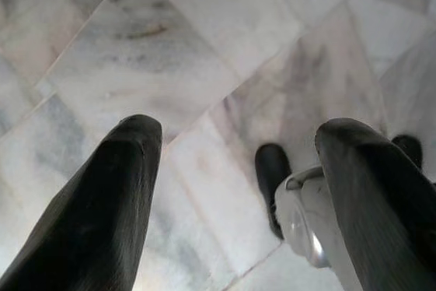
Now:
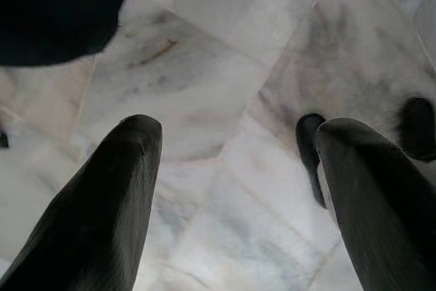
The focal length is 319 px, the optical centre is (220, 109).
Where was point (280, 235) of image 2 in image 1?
[201, 241]
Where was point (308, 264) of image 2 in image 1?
[218, 279]
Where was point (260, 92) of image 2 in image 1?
[226, 99]
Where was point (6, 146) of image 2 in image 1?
out of view
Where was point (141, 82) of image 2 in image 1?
[121, 54]
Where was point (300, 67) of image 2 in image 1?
[269, 87]
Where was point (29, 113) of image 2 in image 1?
[9, 47]
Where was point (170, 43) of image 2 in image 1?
[160, 28]
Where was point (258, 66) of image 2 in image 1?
[232, 74]
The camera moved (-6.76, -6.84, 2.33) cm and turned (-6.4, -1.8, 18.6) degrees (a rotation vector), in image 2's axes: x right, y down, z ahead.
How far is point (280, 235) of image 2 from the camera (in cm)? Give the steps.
Same point in image 1: (201, 241)
Lens distortion: small
Corrected for the turn = (201, 241) rotated by (6.4, 1.8, -18.6) degrees = (247, 199)
Disparity in y = 199 − 235 = -36 px
Pixels from centre = 199 − 109 = 90 px
Depth = (focal length × move down − pixels from centre × move ahead) / disparity = (319 × (-6.84) − 90 × 2.33) / (-36) = (-2181.96 − 209.7) / (-36) = -2391.66 / (-36) = 66.4 cm
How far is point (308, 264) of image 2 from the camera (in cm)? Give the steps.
Same point in image 1: (218, 279)
Lens distortion: small
Corrected for the turn = (218, 279) rotated by (6.4, 1.8, -18.6) degrees = (274, 227)
Disparity in y = 227 − 264 = -37 px
Pixels from centre = 227 − 109 = 118 px
Depth = (focal length × move down − pixels from centre × move ahead) / disparity = (319 × (-6.84) − 118 × 2.33) / (-37) = (-2181.96 − 274.94) / (-37) = -2456.9 / (-37) = 66.4 cm
